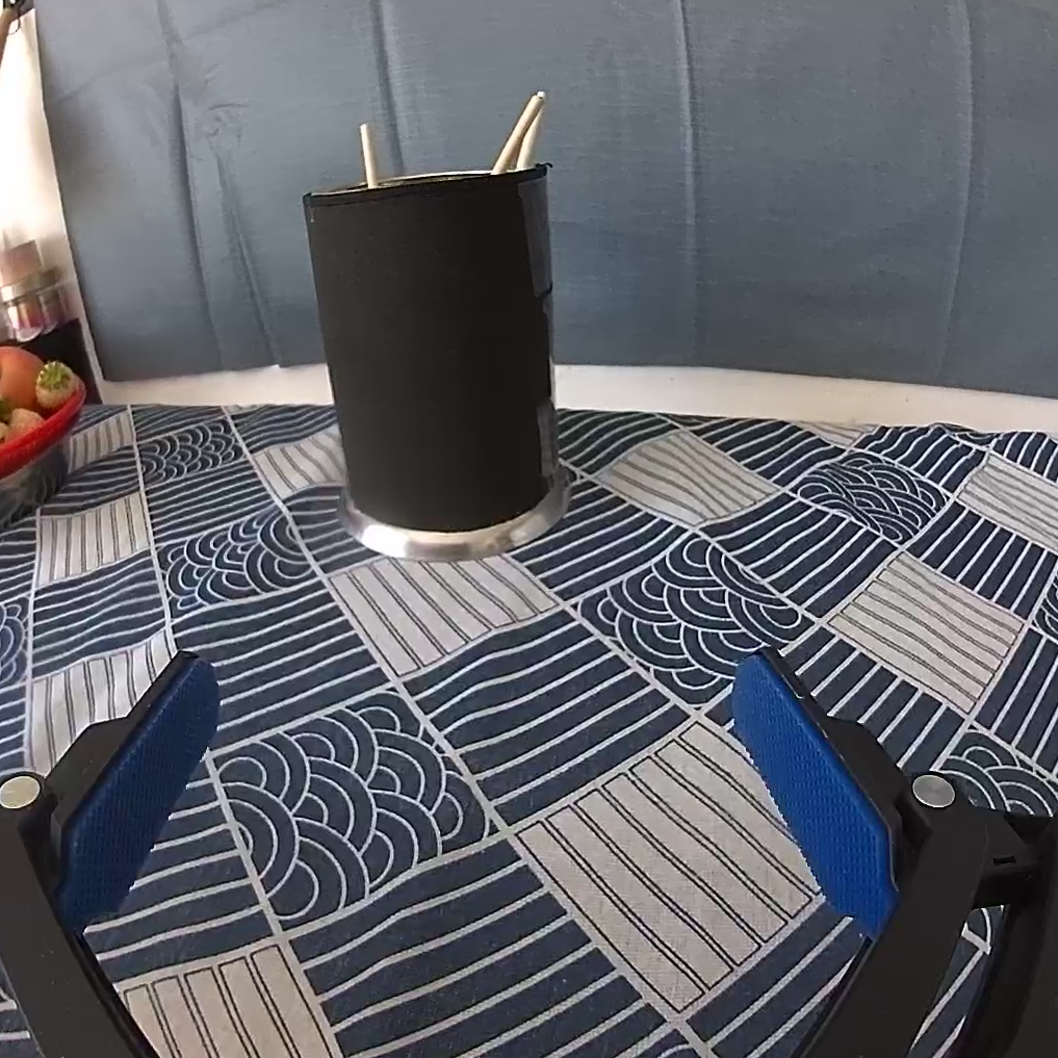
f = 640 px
Input: Give me the range from the camera to the tall black holder.
Output: 0.231 metres
Input: Before I pick it up, is the tall black holder wider than 0.06 metres? Reply YES or NO.
Output: YES
